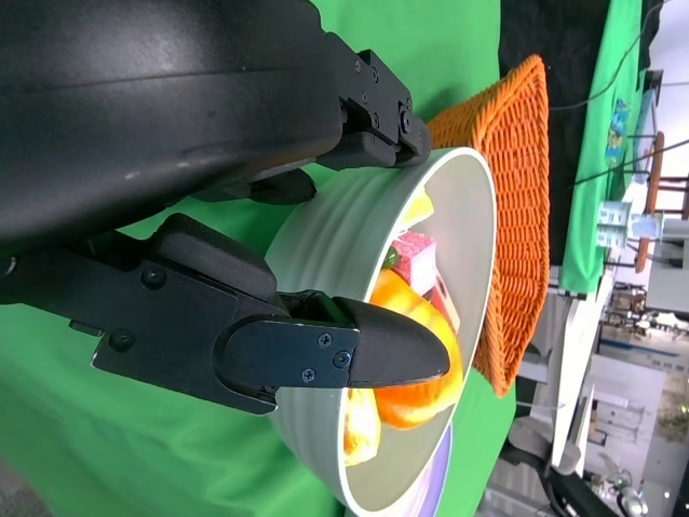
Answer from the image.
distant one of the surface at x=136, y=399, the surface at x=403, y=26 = the surface at x=403, y=26
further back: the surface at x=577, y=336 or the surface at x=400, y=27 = the surface at x=577, y=336
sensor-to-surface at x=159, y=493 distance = 24.3 cm
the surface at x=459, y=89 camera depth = 43.2 cm
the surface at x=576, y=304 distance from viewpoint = 103.8 cm
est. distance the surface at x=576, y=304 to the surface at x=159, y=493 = 104.8 cm
